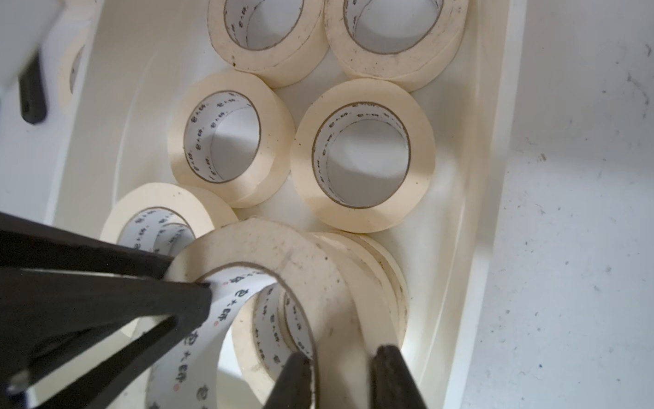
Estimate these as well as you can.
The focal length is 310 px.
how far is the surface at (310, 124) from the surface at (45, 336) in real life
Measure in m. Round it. About 0.21 m, straight-line.
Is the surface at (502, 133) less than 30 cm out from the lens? yep
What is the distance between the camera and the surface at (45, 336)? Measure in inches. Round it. The depth is 3 in.
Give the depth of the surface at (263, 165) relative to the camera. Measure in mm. The camera is 268 mm from the surface at (263, 165).
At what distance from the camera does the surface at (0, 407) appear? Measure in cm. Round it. Roughly 8 cm from the viewpoint.
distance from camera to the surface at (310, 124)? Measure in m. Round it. Estimated at 0.26 m.
